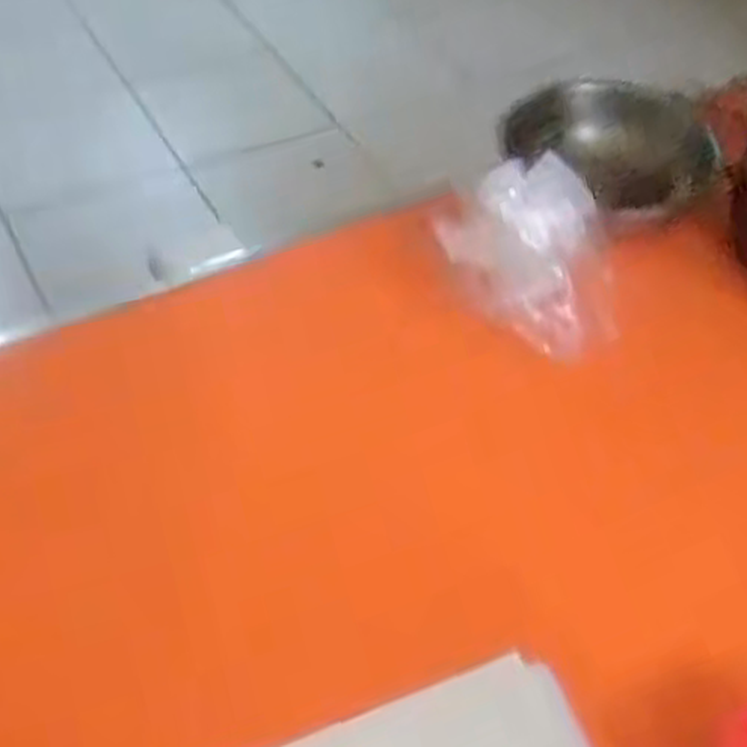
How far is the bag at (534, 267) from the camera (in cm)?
77.2
